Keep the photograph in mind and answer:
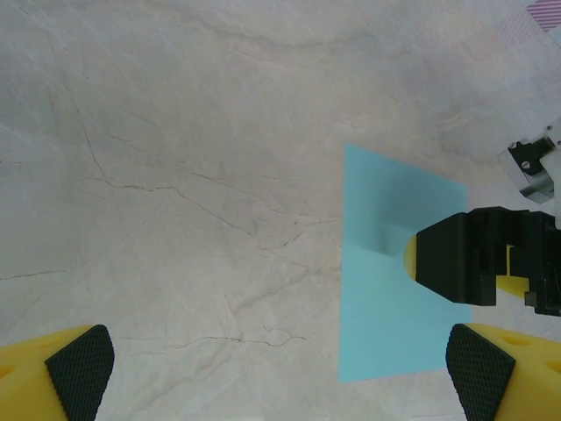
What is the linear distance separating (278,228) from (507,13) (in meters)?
0.56

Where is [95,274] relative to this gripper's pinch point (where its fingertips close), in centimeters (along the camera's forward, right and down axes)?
(8.4, -9.4, -0.3)

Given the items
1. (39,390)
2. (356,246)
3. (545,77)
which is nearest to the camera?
(39,390)

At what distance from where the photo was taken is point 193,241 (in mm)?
208

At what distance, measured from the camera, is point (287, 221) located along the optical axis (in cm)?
24.8

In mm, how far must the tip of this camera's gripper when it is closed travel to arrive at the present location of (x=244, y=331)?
134

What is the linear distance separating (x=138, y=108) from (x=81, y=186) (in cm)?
5.6

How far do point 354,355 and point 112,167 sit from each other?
21.8cm

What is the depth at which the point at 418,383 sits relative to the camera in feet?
1.00

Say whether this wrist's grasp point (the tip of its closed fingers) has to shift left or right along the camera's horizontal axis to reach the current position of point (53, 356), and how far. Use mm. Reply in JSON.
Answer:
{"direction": "left", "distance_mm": 48}

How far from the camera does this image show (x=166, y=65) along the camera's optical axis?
8.38 inches

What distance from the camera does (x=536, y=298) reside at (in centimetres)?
21.0

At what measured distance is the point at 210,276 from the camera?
8.30 inches

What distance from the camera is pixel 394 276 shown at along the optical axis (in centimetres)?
30.4

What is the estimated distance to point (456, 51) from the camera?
16.65 inches

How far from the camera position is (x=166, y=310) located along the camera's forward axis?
19.4 cm

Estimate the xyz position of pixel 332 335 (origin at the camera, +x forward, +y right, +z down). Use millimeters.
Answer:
(257, 43, 93)

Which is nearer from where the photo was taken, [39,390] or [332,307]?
[39,390]

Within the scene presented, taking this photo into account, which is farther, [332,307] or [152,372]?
[332,307]

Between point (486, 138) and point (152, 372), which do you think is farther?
point (486, 138)

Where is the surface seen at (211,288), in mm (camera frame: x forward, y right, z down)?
(210, -39, 47)

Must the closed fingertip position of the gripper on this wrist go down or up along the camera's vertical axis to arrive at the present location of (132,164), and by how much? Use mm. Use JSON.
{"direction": "up", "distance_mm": 62}

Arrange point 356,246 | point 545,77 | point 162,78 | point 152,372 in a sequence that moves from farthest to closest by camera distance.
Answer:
point 545,77
point 356,246
point 162,78
point 152,372

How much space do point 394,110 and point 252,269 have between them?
0.22 metres

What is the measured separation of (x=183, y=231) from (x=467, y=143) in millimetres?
362

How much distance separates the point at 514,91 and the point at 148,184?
0.55 m

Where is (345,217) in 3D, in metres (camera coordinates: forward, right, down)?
(0.281, 0.057, 0.004)
